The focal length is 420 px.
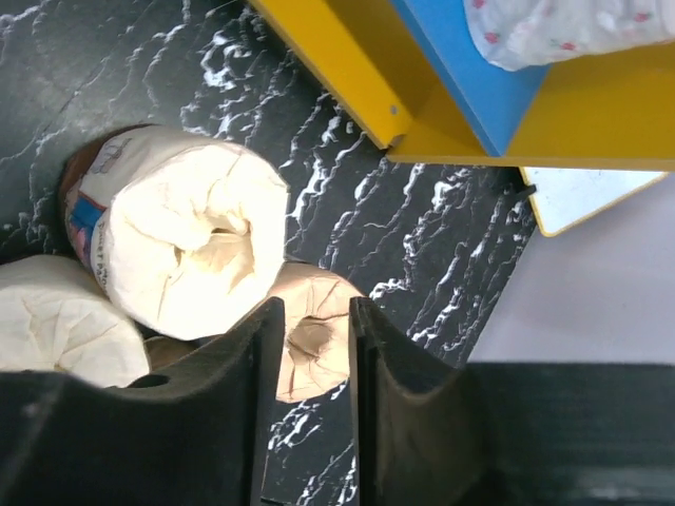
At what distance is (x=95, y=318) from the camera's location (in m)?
0.21

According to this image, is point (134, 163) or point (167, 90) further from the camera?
point (167, 90)

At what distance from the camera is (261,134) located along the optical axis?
36.7 centimetres

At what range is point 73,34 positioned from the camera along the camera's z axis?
0.27m

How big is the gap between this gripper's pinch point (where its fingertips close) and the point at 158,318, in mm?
121

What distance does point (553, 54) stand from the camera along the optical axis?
0.28 m

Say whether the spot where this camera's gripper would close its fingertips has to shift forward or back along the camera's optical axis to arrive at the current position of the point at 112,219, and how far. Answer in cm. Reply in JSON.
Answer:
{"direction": "forward", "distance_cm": 4.8}

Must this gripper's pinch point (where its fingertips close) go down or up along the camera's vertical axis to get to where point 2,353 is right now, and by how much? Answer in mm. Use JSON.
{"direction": "down", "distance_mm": 29}

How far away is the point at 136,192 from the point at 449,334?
49.7 cm

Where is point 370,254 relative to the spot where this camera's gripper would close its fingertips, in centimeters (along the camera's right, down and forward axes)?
(4.5, -1.9, 32.5)

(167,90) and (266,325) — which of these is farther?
(167,90)

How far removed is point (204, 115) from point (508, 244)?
0.50 metres

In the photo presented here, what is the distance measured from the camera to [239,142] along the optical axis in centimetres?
35.7

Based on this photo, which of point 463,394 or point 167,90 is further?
point 167,90

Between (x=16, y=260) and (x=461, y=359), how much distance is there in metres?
0.56

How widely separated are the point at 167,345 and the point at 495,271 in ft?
1.61

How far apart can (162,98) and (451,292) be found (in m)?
0.43

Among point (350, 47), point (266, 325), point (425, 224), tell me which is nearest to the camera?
point (266, 325)

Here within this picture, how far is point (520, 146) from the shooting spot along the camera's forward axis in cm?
33.7

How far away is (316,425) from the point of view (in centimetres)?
47.9

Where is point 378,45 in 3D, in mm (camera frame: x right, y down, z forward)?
(39, -208, 406)

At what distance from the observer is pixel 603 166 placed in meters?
0.29

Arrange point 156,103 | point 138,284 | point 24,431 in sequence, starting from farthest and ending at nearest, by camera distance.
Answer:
point 156,103
point 138,284
point 24,431

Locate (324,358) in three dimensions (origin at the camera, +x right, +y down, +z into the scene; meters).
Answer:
(-0.010, 0.076, 0.310)

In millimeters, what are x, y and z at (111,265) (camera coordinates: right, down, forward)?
(-113, 4, 204)

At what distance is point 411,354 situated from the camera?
89 mm

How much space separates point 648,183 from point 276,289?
64.0 centimetres
